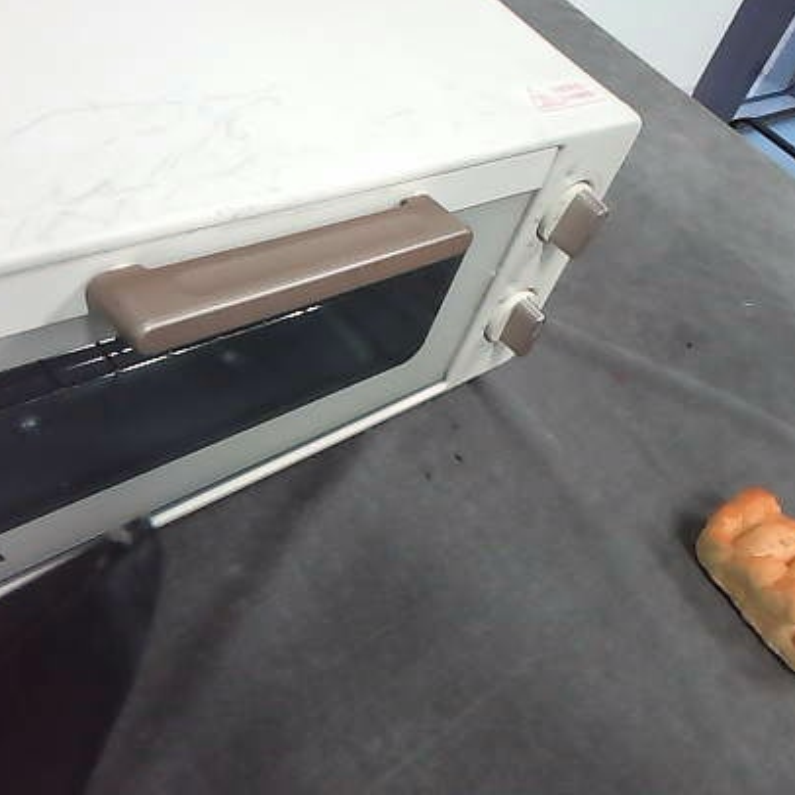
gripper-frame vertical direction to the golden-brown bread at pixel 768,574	down
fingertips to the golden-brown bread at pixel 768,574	41.4 cm
